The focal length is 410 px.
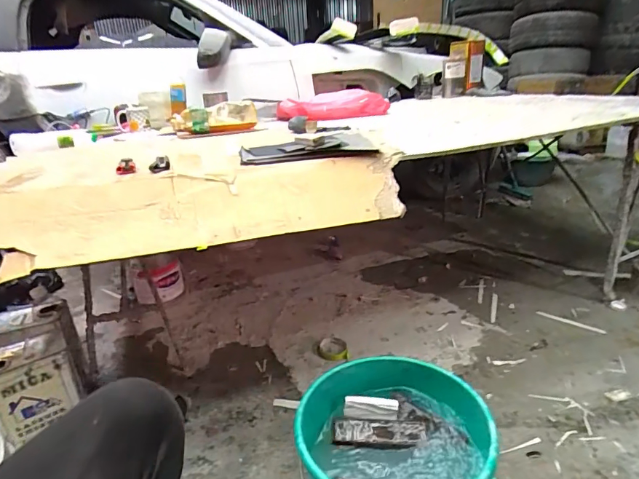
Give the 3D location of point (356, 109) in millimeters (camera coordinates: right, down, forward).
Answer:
(144, -510, 1620)

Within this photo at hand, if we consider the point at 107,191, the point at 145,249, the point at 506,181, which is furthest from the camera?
the point at 506,181

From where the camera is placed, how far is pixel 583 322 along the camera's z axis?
1.24m

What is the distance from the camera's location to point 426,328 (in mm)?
1242

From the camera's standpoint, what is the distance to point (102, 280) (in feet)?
5.26

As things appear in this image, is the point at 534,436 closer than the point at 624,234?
Yes

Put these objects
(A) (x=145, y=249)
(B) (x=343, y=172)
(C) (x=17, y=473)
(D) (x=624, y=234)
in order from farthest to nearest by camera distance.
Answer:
(D) (x=624, y=234) > (B) (x=343, y=172) > (A) (x=145, y=249) > (C) (x=17, y=473)

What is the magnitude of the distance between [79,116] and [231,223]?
130.0cm

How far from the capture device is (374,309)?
1.36 m

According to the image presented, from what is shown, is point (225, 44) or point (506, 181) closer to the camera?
point (225, 44)

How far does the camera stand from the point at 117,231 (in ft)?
2.20

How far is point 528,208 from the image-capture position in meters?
2.15

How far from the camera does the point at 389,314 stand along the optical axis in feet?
4.33

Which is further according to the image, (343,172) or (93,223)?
(343,172)

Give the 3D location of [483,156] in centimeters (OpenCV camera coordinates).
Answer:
(88.7, -44.7, 223.2)

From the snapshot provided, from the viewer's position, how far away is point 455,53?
6.918ft

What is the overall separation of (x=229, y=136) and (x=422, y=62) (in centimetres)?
126.3

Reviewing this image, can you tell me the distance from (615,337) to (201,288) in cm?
132.3

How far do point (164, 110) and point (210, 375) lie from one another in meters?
1.04

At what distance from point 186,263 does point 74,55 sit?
95.5 centimetres

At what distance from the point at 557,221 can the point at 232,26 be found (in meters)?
1.79

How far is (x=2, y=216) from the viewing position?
64.9 cm

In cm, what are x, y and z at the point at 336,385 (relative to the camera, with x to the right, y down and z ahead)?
(2.9, 24.7, 69.8)
